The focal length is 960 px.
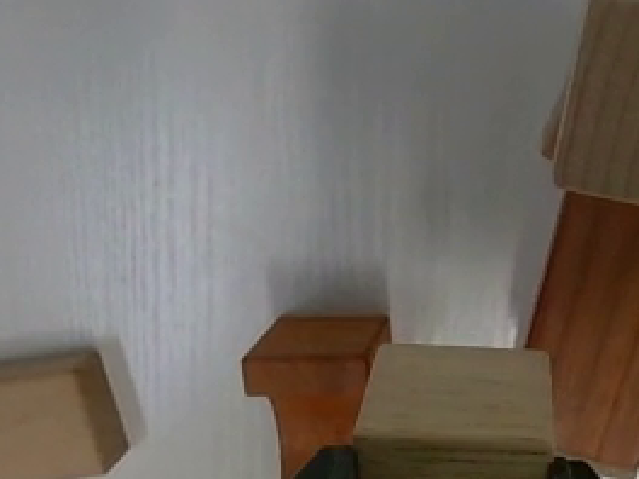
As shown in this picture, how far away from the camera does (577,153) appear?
0.484 ft

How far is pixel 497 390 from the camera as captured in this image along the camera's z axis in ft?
0.485

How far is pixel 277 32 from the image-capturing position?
0.230 m

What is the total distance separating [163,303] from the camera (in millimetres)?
253

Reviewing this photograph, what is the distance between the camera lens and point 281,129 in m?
0.235

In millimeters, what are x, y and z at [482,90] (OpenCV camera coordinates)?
(38, -34, 221)

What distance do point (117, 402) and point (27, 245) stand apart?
0.153 feet

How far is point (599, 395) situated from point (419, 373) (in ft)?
0.170

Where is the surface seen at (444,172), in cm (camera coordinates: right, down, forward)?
(3.0, -1.6, 22.8)

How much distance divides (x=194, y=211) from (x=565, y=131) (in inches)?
4.72

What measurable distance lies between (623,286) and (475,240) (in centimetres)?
5.5

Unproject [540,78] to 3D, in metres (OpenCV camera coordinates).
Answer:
(0.051, -0.037, 0.218)

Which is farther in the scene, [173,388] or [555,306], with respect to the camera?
[173,388]

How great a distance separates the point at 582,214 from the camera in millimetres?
178

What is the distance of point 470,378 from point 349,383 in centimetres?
6.6

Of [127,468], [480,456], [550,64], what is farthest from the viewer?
[127,468]

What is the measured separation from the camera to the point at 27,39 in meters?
0.245

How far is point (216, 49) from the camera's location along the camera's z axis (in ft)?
0.770

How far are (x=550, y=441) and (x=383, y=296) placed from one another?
107 millimetres

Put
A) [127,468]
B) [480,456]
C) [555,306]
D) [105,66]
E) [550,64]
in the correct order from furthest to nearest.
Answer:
[127,468] > [105,66] > [550,64] > [555,306] > [480,456]

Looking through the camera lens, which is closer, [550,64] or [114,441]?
[550,64]

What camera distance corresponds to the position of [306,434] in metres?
0.241

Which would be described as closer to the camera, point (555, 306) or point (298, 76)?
point (555, 306)
